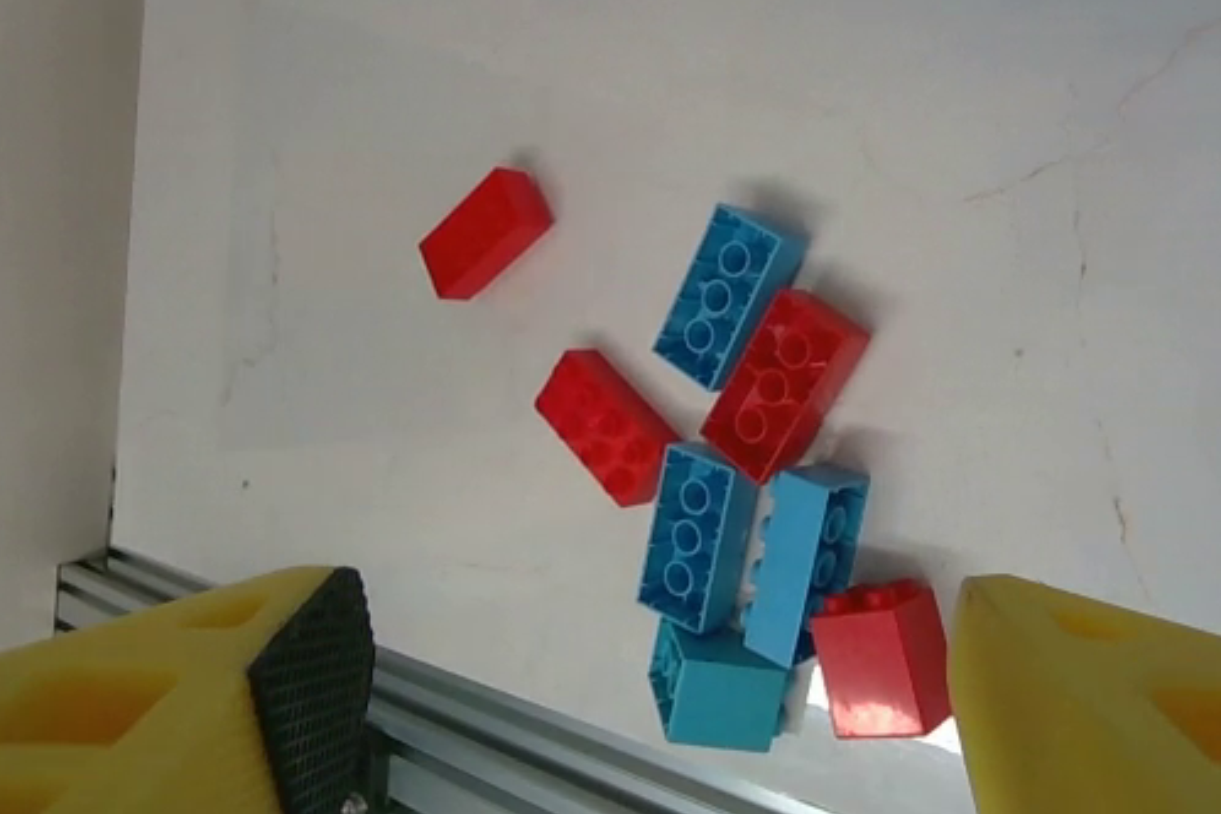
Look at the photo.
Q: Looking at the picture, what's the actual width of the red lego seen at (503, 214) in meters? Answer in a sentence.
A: That'd be about 0.035 m.
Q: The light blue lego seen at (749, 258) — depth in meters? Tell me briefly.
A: Around 0.351 m.
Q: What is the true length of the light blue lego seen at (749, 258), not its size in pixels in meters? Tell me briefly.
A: 0.064 m, roughly.
